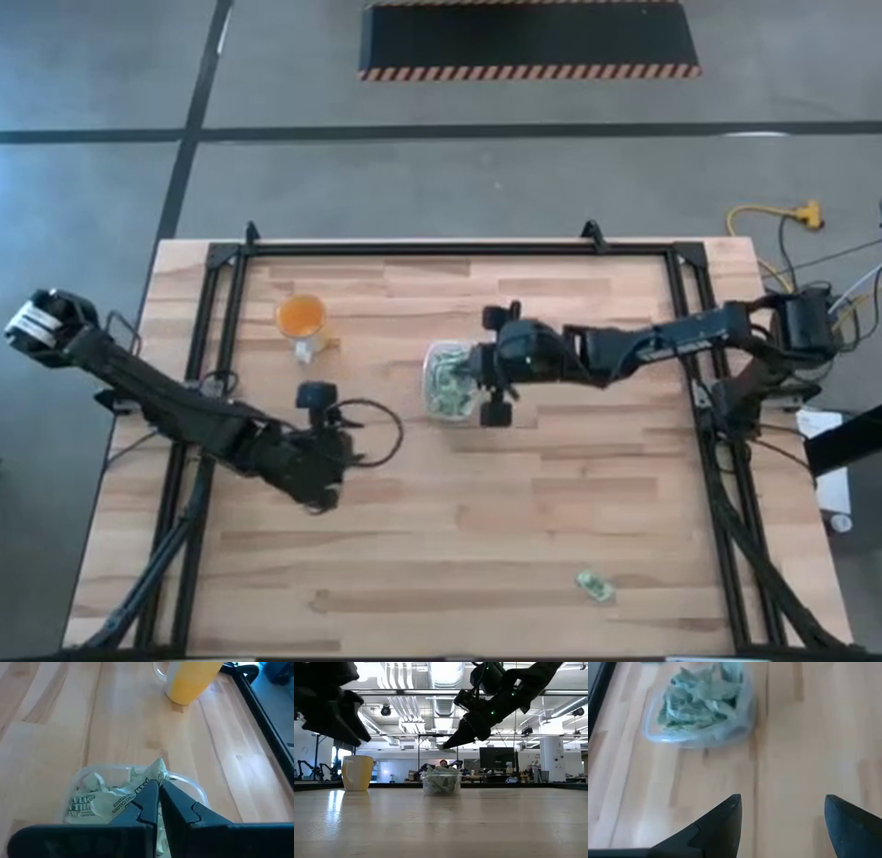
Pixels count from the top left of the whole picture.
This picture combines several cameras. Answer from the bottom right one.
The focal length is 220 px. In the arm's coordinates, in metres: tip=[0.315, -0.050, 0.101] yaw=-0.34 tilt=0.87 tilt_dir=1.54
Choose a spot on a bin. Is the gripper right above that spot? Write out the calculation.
Bin: pixel (698, 706)
Where the gripper would land: (814, 835)
Gap right in the image ≈ -0.108 m
Gap up in the image ≈ 0.139 m
Image right, in the arm's axes = (cos(yaw), sin(yaw)) = (cos(-0.34), sin(-0.34)) = (0.943, -0.333)
Image up, in the arm's axes = (-sin(yaw), cos(yaw)) = (0.333, 0.943)
Move = gap right · image right + gap up · image up = -0.108 · (0.943, -0.333) + 0.139 · (0.333, 0.943) = (-0.056, 0.167) m
Target = tip + move = (0.315, -0.050) + (-0.056, 0.167) = (0.259, 0.117) m
Distance to move = √((-0.056)² + 0.167²) = 0.176 m
Lined up (within 0.02 m)? 0.176 ≥ 0.02, so no
